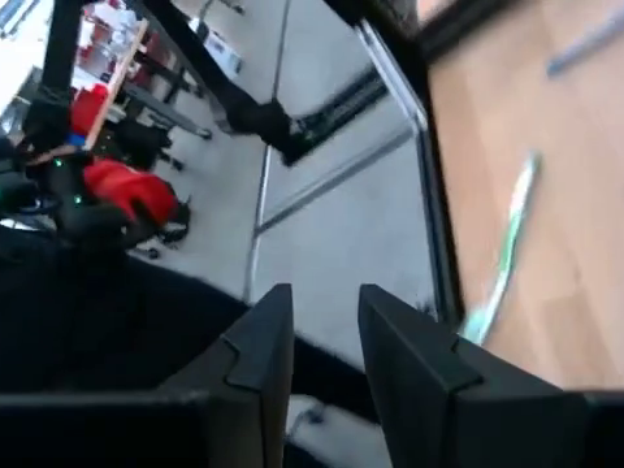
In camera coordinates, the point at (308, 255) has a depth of 212.0 centimeters.
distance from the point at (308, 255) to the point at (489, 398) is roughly 206.5 centimeters
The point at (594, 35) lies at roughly 40.7 centimeters from the camera.
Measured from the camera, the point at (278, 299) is 9.1 centimeters away.
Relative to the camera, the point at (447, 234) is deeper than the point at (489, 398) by 38.2 centimeters.
